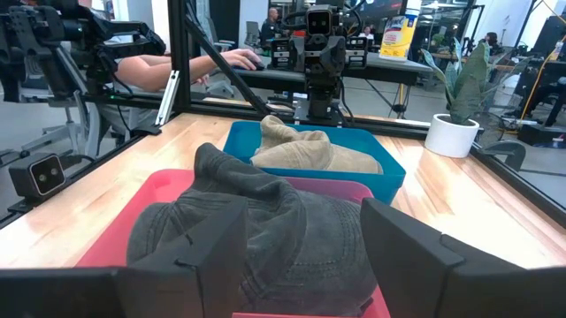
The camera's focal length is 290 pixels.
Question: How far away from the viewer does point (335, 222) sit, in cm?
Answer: 26.2 cm.

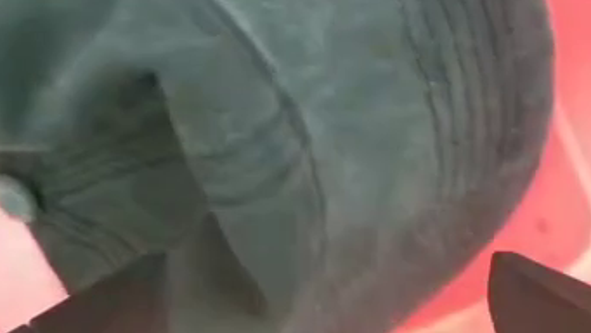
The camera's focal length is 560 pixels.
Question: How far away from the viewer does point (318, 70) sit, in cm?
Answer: 12.3 cm.

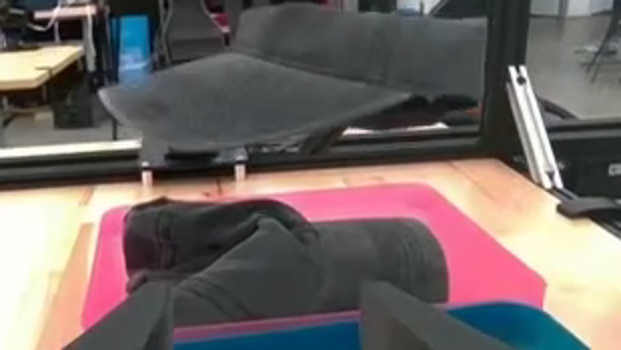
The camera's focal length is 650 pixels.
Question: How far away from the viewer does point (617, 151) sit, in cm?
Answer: 84.6 cm.

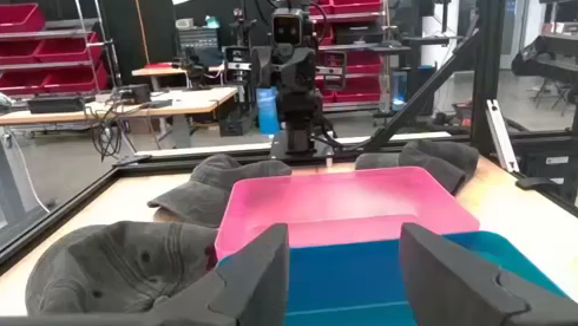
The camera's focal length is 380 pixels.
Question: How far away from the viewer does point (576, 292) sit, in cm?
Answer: 34.6 cm.

